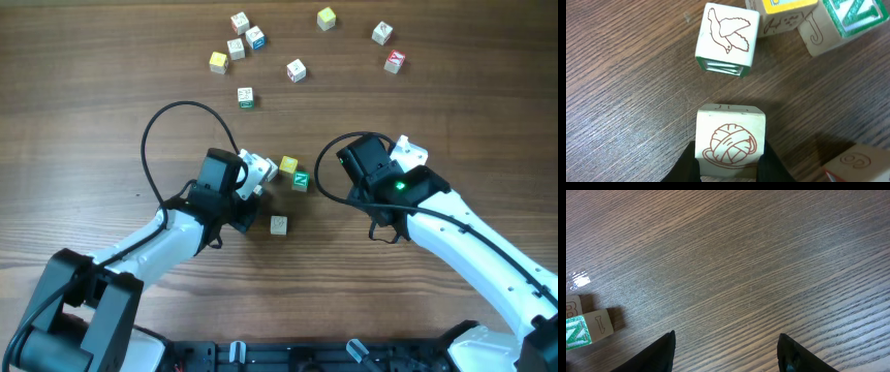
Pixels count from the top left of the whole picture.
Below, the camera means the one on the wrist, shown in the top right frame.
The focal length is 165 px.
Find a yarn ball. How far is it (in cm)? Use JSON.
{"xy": [730, 144], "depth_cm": 7.5}
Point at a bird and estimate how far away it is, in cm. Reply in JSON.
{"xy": [728, 31], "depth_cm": 8.3}
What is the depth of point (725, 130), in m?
0.07
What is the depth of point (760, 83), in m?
0.11
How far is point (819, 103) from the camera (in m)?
0.11
